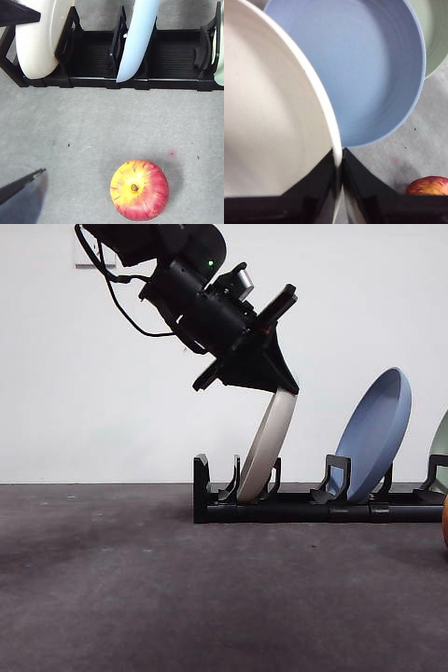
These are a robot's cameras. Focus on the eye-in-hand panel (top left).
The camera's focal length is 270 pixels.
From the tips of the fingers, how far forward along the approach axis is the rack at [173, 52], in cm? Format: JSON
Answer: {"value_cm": 36.2}
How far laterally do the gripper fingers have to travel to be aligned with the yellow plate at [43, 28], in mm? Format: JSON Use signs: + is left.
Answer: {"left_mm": 128}
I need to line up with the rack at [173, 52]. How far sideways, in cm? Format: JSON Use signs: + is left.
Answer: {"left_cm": -4.5}
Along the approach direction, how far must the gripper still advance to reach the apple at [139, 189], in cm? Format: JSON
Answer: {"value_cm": 14.9}
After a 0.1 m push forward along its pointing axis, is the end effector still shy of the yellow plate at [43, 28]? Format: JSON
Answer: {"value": true}
